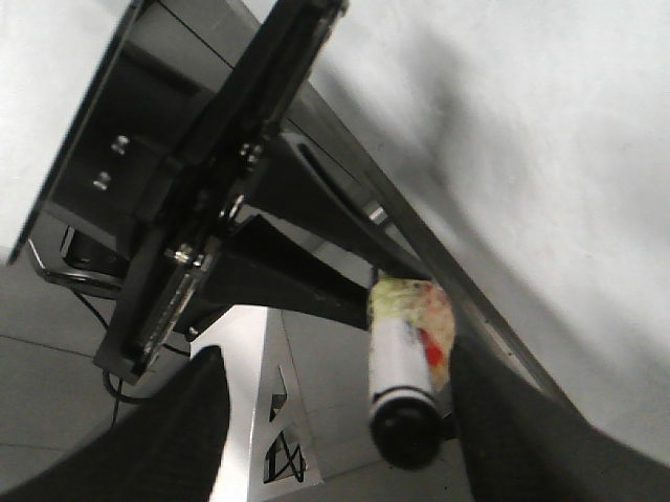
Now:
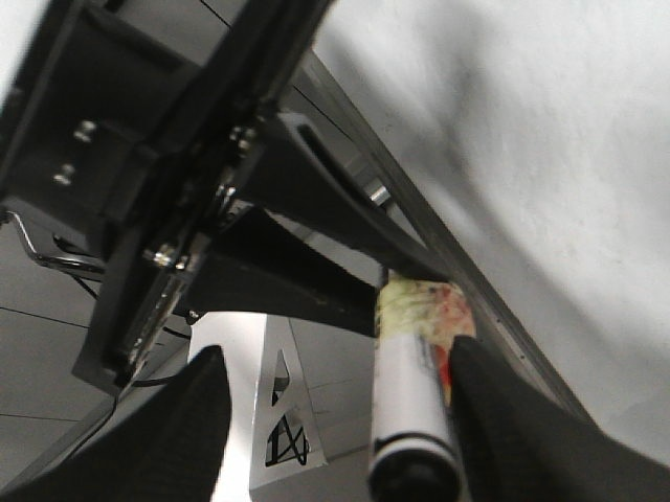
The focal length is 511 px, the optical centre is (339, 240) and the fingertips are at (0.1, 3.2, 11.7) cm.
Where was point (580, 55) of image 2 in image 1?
[544, 76]
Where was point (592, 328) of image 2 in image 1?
[570, 321]
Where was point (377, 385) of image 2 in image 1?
[373, 357]
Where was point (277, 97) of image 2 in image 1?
[280, 119]
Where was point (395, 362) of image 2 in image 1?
[386, 339]
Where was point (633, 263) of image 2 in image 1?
[602, 256]
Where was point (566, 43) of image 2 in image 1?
[532, 66]
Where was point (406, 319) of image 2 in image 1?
[395, 308]
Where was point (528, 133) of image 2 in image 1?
[504, 145]
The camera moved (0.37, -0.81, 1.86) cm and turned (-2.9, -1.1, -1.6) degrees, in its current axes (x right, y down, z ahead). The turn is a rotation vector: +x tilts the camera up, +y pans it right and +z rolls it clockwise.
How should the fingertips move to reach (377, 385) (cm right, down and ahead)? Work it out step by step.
Same point in image 1: (373, 357)
Lens distortion: small
Without the rotation = (373, 357) rotated by (2.9, 1.1, 1.6) degrees = (380, 331)
Parallax in y = 331 - 385 = -54 px
Pixels from centre = 331 - 240 = 91 px
Depth = (focal length * move down - pixels from centre * move ahead) / parallax = (511 * (-0.81) - 91 * 1.86) / (-54) = (-413.91 - 169.26) / (-54) = -583.17 / (-54) = 10.8 cm
Right of the camera = (x - centre x) * depth / focal length = (377 - 339) * 10.8 / 511 = 0.8 cm
Down from the camera = (y - centre y) * depth / focal length = (385 - 240) * 10.8 / 511 = 3.1 cm
From the fingertips = (right, down, depth) - fingertips = (0.8, 3.1, 10.8) - (0.1, 3.2, 11.7) = (0.7, -0.1, -0.9) cm
If I closed now, would that point be between the fingertips? yes
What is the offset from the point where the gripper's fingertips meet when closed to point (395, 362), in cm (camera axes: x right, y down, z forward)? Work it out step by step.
Same point in image 1: (386, 339)
Lens distortion: small
Without the rotation = (386, 339) rotated by (2.9, 1.1, 1.6) degrees = (393, 314)
Parallax in y = 314 - 362 = -48 px
Pixels from centre = 314 - 240 = 74 px
Depth = (focal length * move down - pixels from centre * move ahead) / parallax = (511 * (-0.81) - 74 * 1.86) / (-48) = (-413.91 - 137.64) / (-48) = -551.55 / (-48) = 11.5 cm
Right of the camera = (x - centre x) * depth / focal length = (395 - 339) * 11.5 / 511 = 1.3 cm
Down from the camera = (y - centre y) * depth / focal length = (362 - 240) * 11.5 / 511 = 2.7 cm
From the fingertips = (right, down, depth) - fingertips = (1.3, 2.7, 11.5) - (0.1, 3.2, 11.7) = (1.2, -0.5, -0.2) cm
If I closed now, would that point be between the fingertips? yes
